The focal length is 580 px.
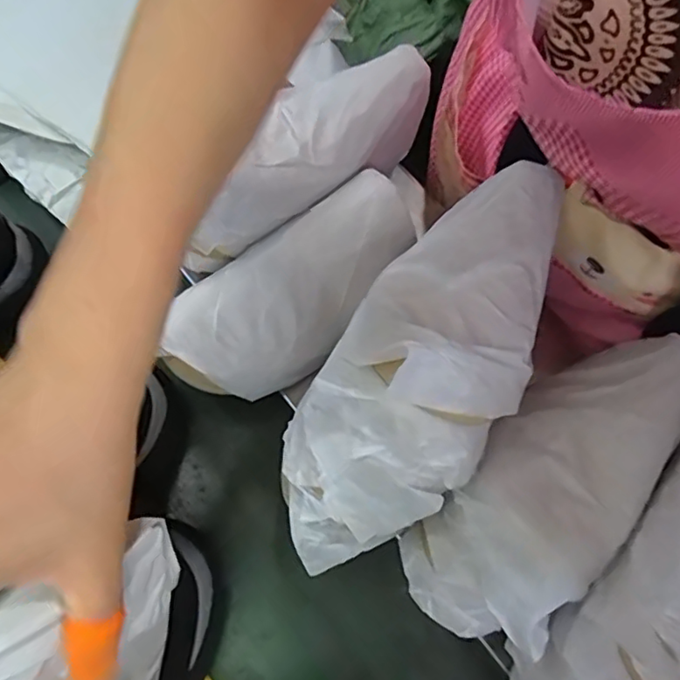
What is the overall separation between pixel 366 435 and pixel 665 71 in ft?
0.681

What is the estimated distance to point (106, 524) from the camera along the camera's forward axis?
0.224 meters

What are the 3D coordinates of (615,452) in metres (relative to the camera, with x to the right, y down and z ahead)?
(0.167, 0.068, 0.353)

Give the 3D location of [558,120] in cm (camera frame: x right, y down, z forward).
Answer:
(10.7, -10.8, 28.7)

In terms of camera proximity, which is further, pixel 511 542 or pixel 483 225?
pixel 483 225

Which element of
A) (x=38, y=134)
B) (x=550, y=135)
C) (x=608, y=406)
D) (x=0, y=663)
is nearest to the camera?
(x=0, y=663)

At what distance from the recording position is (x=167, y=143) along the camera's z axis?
0.232 m

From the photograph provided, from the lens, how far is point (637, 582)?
30.1 cm

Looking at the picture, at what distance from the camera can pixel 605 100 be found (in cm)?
24.6

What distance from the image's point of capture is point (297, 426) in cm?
38.1

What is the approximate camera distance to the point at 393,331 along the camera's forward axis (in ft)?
1.020

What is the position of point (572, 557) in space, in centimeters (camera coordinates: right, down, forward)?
(12.5, 11.6, 31.2)

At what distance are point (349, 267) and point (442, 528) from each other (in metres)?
0.201

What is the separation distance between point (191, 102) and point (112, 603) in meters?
0.200

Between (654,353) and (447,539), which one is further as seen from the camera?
(654,353)

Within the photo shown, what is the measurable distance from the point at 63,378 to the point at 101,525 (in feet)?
0.193

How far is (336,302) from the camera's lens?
443mm

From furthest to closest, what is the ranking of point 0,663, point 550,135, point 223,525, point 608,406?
point 223,525
point 608,406
point 550,135
point 0,663

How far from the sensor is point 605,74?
0.235m

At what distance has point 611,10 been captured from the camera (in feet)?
0.685

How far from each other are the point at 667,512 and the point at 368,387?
7.03 inches

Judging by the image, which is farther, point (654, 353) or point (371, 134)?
point (371, 134)

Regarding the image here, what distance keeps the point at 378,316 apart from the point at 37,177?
1.140 ft
